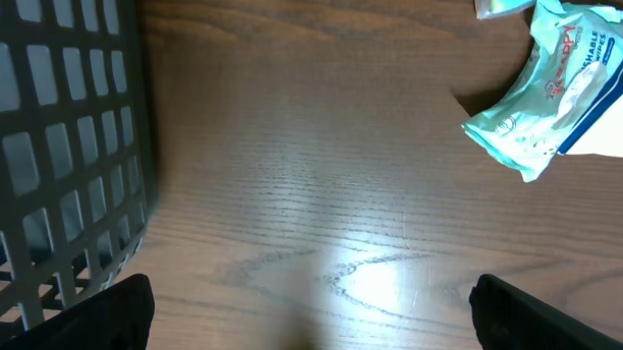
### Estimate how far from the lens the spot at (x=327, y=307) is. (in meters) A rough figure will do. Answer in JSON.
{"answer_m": 0.32}

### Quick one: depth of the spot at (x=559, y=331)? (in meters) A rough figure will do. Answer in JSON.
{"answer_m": 0.06}

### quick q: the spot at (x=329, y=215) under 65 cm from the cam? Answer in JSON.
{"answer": true}

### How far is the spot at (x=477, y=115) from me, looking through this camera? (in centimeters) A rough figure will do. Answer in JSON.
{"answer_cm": 23}

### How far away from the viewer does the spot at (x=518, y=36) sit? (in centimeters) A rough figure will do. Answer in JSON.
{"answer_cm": 24}

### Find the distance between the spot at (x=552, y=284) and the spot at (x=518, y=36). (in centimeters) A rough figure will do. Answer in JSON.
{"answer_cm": 22}

